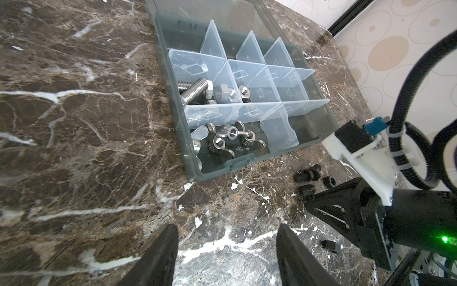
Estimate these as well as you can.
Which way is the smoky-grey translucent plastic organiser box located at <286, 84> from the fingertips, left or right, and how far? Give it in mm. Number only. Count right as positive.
114
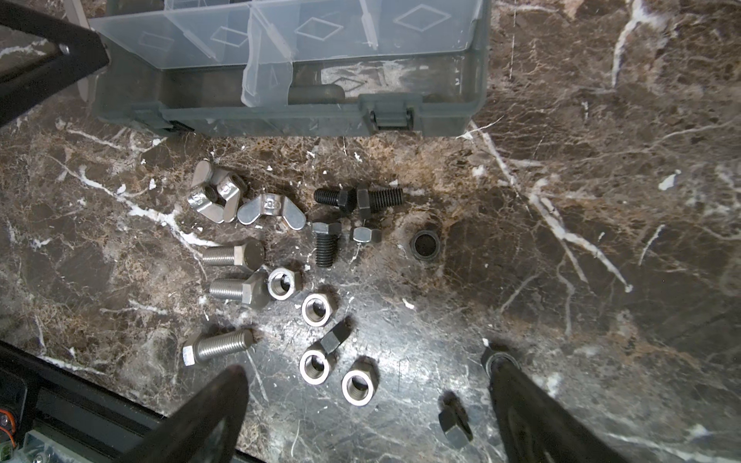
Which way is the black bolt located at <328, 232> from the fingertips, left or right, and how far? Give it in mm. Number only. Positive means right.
-31
